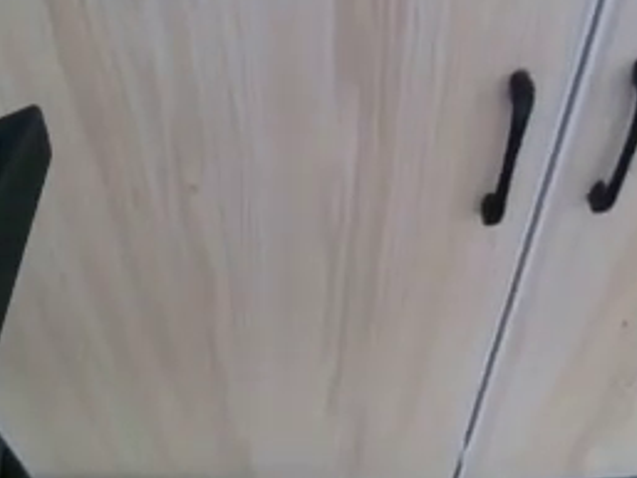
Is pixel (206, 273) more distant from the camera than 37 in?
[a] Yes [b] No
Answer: b
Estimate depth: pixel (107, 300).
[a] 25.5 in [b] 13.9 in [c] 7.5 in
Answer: a
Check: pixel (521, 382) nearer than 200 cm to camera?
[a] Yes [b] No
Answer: a
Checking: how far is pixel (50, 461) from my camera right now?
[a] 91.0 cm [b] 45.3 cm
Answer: a
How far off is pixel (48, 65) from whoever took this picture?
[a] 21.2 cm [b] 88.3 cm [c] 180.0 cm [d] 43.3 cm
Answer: d
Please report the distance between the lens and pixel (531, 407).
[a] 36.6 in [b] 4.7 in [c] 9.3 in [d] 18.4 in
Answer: a
